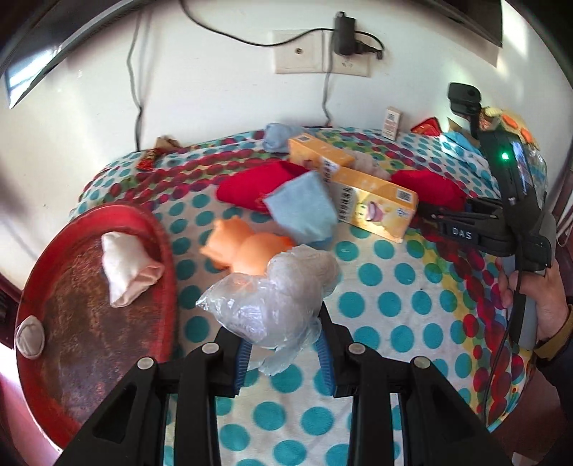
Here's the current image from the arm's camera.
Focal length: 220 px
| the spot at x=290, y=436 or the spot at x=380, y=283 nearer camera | spot at x=290, y=436 |
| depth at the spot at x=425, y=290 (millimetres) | 180 |
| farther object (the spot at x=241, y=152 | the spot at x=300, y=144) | spot at x=241, y=152 |
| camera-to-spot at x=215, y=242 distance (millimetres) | 176 |
